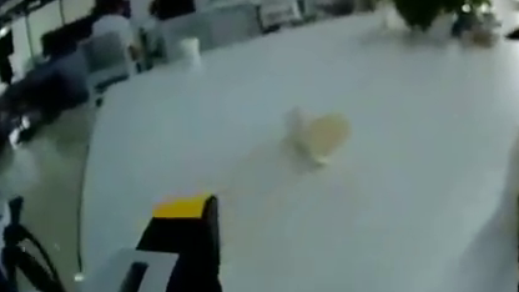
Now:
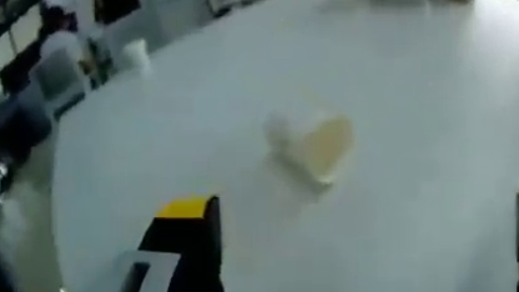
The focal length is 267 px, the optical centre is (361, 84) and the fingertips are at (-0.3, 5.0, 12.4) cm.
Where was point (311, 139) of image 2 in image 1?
[315, 128]
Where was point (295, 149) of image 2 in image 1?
[304, 134]
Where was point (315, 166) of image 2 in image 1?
[316, 149]
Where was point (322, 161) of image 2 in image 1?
[322, 147]
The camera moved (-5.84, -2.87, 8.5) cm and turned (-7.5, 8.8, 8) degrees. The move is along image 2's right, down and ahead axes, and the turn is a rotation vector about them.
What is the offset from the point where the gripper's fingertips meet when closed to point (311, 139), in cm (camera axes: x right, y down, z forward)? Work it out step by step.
Same point in image 1: (315, 128)
Lens distortion: small
Corrected for the turn = (315, 128) rotated by (7.5, -8.8, -8) degrees = (277, 103)
Shift in y = 103 − 139 = -36 px
Pixels from centre = 103 − 84 = 19 px
Depth = (focal length × move down − pixels from centre × move ahead) ÷ shift = (267 × (-2.87) − 19 × 8.5) ÷ (-36) = (-766.29 − 161.5) ÷ (-36) = -927.79 ÷ (-36) = 25.8 cm
Right of the camera ≈ -5.0 cm
Down from the camera ≈ 5.5 cm
From the fingertips = (right, down, depth) − fingertips = (-5.0, 5.5, 25.8) − (-0.3, 5.0, 12.4) = (-4.7, 0.5, 13.4) cm
Between the fingers? no
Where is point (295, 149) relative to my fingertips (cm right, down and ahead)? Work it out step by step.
Same point in image 1: (304, 134)
Lens distortion: small
Corrected for the turn = (304, 134) rotated by (7.5, -8.8, -8) degrees = (266, 110)
Shift in y = 110 − 149 = -39 px
Pixels from centre = 110 − 84 = 26 px
Depth = (focal length × move down − pixels from centre × move ahead) ÷ shift = (267 × (-2.87) − 26 × 8.5) ÷ (-39) = (-766.29 − 221) ÷ (-39) = -987.29 ÷ (-39) = 25.3 cm
Right of the camera ≈ -6.6 cm
Down from the camera ≈ 6.4 cm
From the fingertips = (right, down, depth) − fingertips = (-6.6, 6.4, 25.3) − (-0.3, 5.0, 12.4) = (-6.3, 1.4, 12.9) cm
Between the fingers? no
